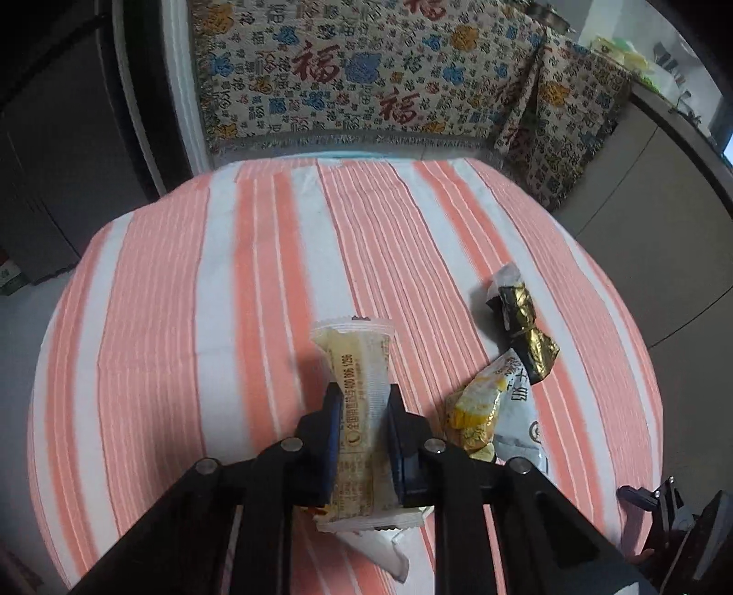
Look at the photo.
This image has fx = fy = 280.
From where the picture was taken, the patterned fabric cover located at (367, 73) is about 530 millimeters away.
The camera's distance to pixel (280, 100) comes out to 553 millimeters.
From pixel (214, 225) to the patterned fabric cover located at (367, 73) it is 656 millimeters.
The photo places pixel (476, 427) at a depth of 122 millimeters.
